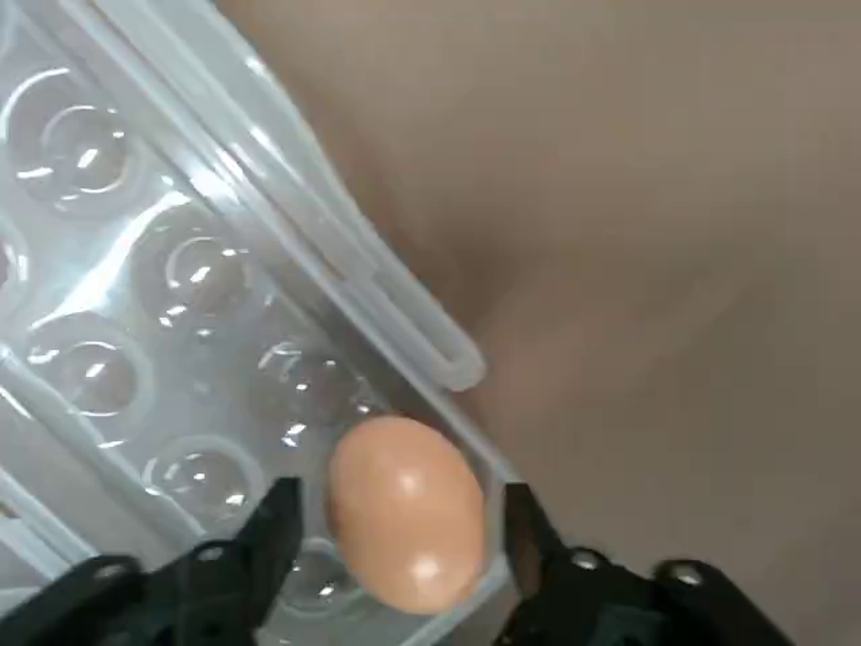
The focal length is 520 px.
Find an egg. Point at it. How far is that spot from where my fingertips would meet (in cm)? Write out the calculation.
Where the fingertips would meet: at (405, 499), depth ≈ 15.6 cm
Egg: at (405, 491), depth ≈ 12.7 cm
Ahead = object depth − fingertip depth = 12.7 − 15.6 = -2.9 cm
Right of the fingertips ≈ 0.2 cm
Down from the fingertips ≈ -1.1 cm
Total distance = √(ahead² + right² + down²) = √((-2.9)² + 0.2² + (-1.1)²) = 3.1 cm
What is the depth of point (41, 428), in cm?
15.8
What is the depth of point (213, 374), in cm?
16.1
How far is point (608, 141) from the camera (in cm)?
16.0
